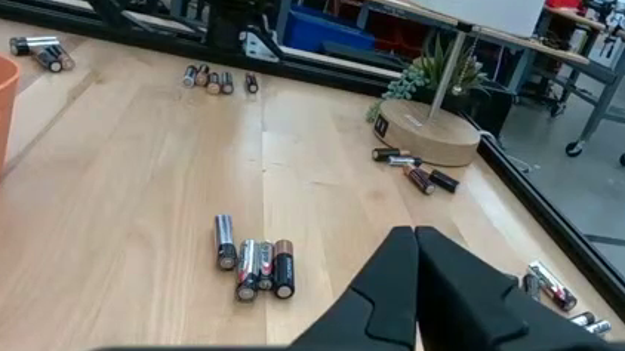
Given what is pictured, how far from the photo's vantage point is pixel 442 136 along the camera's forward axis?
22.48 inches

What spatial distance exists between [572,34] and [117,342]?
3.290m

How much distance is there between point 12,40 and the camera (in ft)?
1.910

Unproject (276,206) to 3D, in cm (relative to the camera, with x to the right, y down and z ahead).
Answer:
(-2.9, 2.6, 41.5)

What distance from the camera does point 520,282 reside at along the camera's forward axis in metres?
0.394

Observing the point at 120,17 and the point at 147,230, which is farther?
the point at 120,17

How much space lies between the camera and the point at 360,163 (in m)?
0.528

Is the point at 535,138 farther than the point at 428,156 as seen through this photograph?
Yes

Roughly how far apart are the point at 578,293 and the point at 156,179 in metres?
0.372

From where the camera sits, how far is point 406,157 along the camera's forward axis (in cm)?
55.3

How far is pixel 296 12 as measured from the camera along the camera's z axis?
2847 mm

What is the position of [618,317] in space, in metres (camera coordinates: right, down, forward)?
(0.257, 0.120, 0.379)

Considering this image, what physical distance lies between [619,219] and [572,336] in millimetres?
2947

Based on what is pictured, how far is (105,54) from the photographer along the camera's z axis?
0.640 metres

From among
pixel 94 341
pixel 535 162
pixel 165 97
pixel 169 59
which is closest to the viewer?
pixel 94 341

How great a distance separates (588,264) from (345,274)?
0.799 feet

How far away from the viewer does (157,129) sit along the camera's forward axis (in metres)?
0.488

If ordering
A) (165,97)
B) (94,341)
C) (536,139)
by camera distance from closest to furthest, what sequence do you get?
(94,341) < (165,97) < (536,139)

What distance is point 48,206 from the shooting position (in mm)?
350

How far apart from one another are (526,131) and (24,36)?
350.7cm

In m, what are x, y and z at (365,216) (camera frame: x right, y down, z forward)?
(0.048, 0.037, 0.433)

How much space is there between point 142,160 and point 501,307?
40.4 cm

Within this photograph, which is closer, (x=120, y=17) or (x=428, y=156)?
(x=428, y=156)
